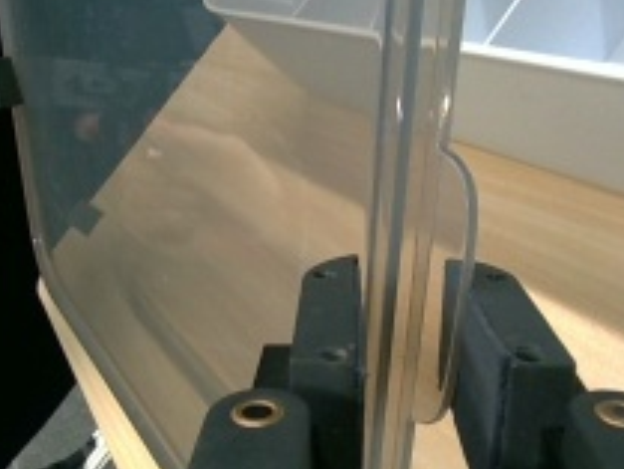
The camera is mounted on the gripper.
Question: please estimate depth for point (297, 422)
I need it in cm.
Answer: 7.0

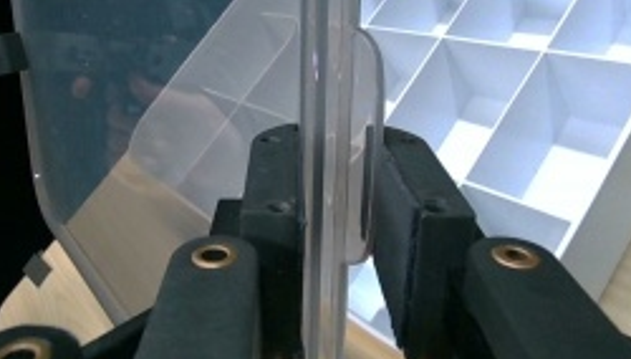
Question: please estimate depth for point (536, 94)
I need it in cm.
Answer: 27.5

